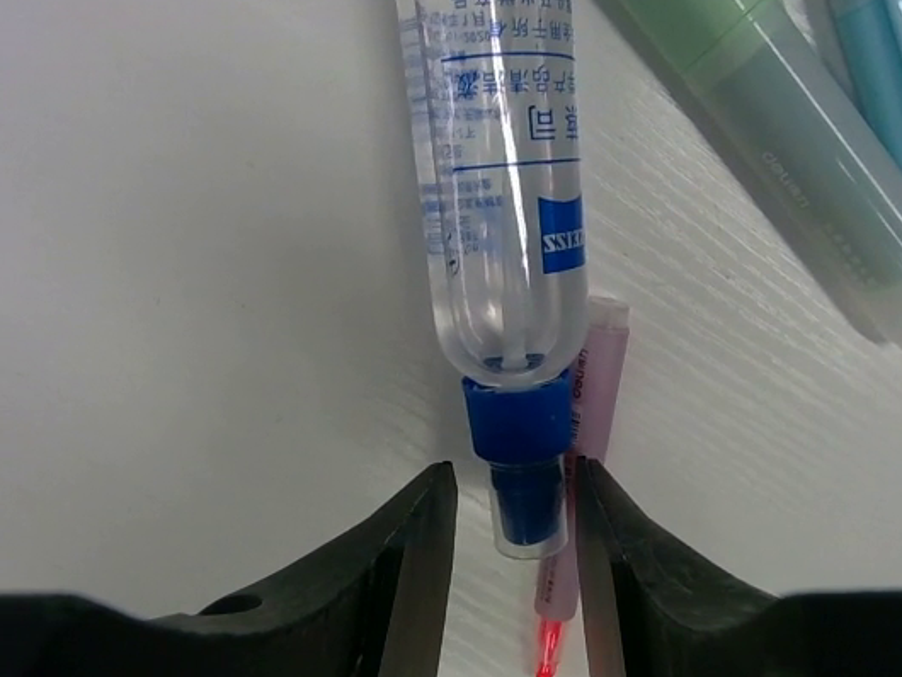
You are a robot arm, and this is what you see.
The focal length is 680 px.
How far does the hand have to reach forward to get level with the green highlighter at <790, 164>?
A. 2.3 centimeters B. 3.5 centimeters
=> B
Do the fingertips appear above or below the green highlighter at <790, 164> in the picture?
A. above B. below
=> B
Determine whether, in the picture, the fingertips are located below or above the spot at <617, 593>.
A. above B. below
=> A
